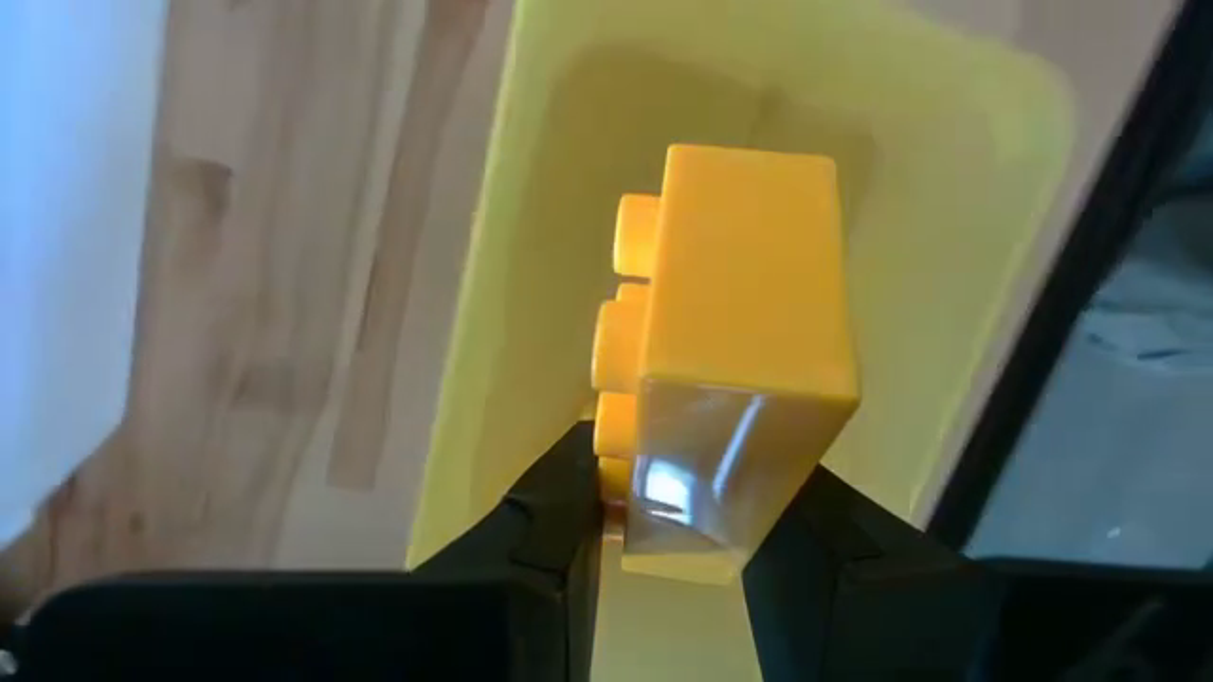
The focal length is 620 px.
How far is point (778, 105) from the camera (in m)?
0.20
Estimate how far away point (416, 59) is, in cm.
18.2
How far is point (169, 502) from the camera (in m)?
0.21
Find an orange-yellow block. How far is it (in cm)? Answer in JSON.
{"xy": [726, 376], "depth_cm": 5.7}
